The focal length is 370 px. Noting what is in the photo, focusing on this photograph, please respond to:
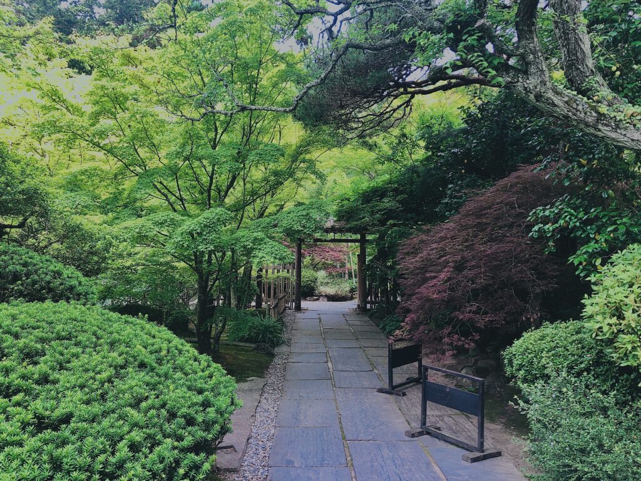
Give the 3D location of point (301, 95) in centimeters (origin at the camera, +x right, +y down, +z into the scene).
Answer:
(-25, -191, 495)

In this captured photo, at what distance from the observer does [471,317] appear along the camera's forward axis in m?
3.97

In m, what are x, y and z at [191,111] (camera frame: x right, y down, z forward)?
(-1.96, -1.97, 5.70)

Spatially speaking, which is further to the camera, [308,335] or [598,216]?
[308,335]

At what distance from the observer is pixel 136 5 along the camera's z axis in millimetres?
15750

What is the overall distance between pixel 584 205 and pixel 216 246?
4.03m

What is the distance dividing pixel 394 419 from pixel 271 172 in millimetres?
3850

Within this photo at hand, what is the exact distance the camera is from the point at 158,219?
430 centimetres

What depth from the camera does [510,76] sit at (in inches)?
144

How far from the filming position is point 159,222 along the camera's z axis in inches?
170

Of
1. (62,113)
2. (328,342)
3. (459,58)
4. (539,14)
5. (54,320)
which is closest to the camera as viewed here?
(54,320)

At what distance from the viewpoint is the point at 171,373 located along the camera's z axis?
231 centimetres

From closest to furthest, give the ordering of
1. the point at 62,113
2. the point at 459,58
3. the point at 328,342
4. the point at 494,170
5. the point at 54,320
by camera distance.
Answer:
the point at 54,320 → the point at 459,58 → the point at 62,113 → the point at 494,170 → the point at 328,342

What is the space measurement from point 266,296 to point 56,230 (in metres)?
5.40

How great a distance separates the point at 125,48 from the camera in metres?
5.61

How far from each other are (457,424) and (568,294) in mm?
2291

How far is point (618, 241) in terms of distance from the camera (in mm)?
3342

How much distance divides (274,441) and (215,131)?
4.36 metres

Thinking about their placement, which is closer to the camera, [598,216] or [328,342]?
[598,216]

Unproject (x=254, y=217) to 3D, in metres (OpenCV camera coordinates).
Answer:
(-1.21, -0.43, 6.86)

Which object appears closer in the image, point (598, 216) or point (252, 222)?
point (598, 216)

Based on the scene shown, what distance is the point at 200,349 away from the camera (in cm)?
586

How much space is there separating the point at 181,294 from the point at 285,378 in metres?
2.14
